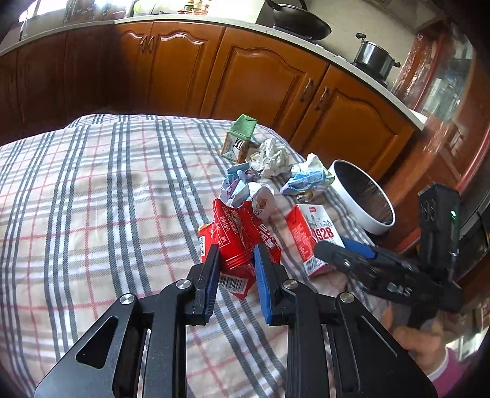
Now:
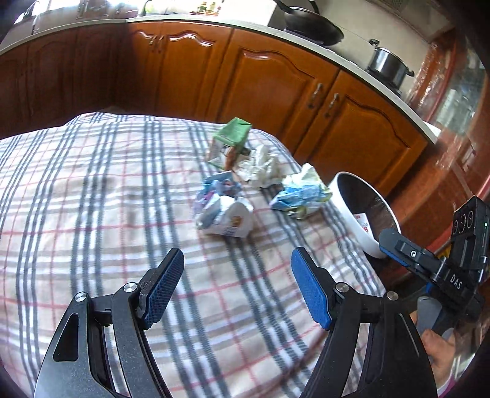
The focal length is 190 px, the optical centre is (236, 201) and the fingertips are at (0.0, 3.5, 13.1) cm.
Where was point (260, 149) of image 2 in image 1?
[270, 142]
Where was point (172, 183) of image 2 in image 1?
[194, 175]
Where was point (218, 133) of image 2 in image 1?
[231, 129]
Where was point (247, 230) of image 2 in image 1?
[268, 212]
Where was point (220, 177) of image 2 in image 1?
[239, 167]
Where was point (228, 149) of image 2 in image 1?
[241, 143]
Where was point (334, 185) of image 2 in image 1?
[332, 171]
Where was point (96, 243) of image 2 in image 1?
[132, 235]
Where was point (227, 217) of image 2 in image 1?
[255, 200]
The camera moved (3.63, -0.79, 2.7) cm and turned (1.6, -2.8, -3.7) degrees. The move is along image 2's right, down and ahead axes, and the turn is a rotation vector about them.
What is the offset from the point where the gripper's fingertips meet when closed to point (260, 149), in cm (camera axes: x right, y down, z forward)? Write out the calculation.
Same point in image 1: (270, 142)
Lens distortion: small
Corrected for the turn = (270, 142) rotated by (-1.6, 2.8, 3.7) degrees = (283, 150)
Shift in x = 283 − 260 = 23 px
Pixels from centre = 283 − 236 = 47 px
Depth = (focal length × move right − pixels from centre × move ahead) / shift = (190 × 3.63 − 47 × 2.7) / 23 = (689.7 − 126.9) / 23 = 562.8 / 23 = 24.5 cm
Right of the camera ≈ 3.3 cm
Down from the camera ≈ -6.9 cm
Offset = (right, down, depth) − fingertips = (3.3, -6.9, 24.5) − (0.0, 3.5, 13.1) = (3.3, -10.4, 11.4) cm
Between the fingers? no
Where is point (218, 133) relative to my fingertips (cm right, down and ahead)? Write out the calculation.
Same point in image 1: (231, 129)
Lens distortion: small
Corrected for the turn = (231, 129) rotated by (-1.6, 2.8, 3.7) degrees = (245, 135)
Shift in x = 245 − 218 = 27 px
Pixels from centre = 245 − 236 = 9 px
Depth = (focal length × move right − pixels from centre × move ahead) / shift = (190 × 3.63 − 9 × 2.7) / 27 = (689.7 − 24.3) / 27 = 665.4 / 27 = 24.6 cm
Right of the camera ≈ -2.4 cm
Down from the camera ≈ -9.3 cm
Offset = (right, down, depth) − fingertips = (-2.4, -9.3, 24.6) − (0.0, 3.5, 13.1) = (-2.4, -12.8, 11.5) cm
Between the fingers? no
